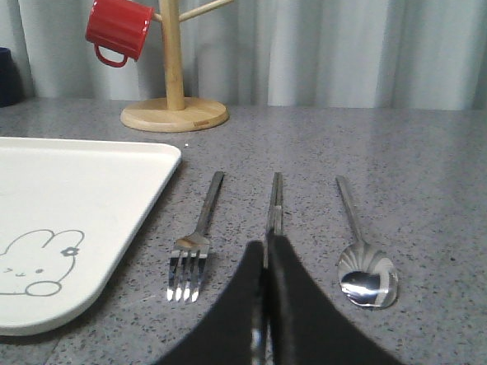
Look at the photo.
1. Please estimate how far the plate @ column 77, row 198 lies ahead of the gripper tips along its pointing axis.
About 0.219 m.
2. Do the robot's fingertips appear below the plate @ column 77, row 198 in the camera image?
Yes.
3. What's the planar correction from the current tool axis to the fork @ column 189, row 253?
0.050 m left, 0.079 m down.
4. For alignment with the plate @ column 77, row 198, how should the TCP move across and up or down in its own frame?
0.163 m left, 0.086 m down.
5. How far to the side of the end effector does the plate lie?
0.163 m left.
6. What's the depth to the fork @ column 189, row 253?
About 0.263 m.
